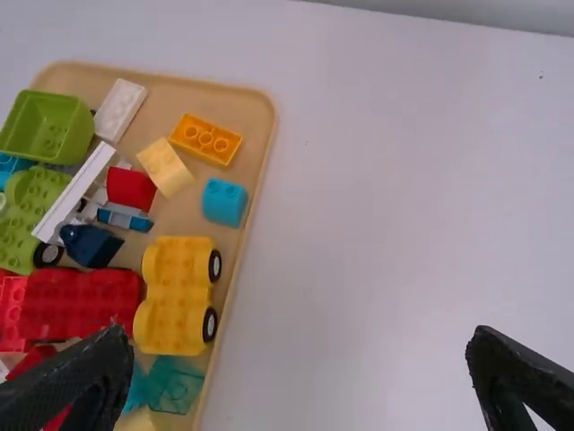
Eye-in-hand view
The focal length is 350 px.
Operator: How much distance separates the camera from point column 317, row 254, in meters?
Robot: 0.310 meters
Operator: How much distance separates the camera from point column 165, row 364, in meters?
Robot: 0.284 meters
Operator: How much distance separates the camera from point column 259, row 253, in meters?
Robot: 0.314 meters
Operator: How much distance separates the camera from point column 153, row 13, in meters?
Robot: 0.395 meters
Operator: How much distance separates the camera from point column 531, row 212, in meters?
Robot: 0.306 meters
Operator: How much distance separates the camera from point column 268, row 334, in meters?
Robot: 0.295 meters
